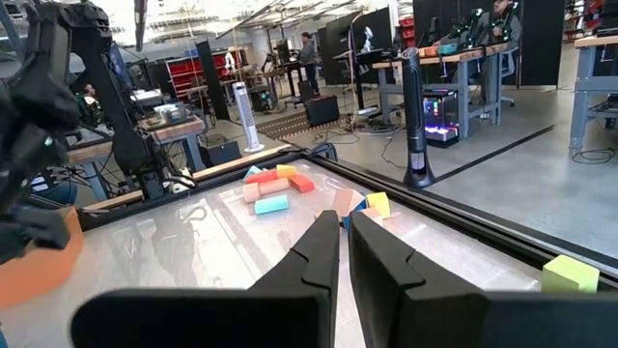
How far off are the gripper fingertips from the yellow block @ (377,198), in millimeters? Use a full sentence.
The gap between the jaw tips and the yellow block @ (377,198) is about 378 mm.
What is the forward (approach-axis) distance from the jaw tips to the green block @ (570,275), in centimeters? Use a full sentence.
The forward offset of the green block @ (570,275) from the gripper's fingertips along the gripper's axis is 12.8 cm.
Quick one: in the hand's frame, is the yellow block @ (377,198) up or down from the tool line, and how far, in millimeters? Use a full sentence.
In the gripper frame, the vertical correction needed to align with the yellow block @ (377,198) is 148 mm down.
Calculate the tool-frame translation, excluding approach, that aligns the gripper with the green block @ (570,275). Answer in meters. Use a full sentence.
To line the gripper up with the green block @ (570,275) in its own frame, it should move 0.220 m to the right and 0.125 m down.
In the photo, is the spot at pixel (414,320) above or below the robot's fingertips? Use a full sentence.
In the photo, the spot at pixel (414,320) is below the robot's fingertips.
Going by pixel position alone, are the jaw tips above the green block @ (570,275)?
Yes.
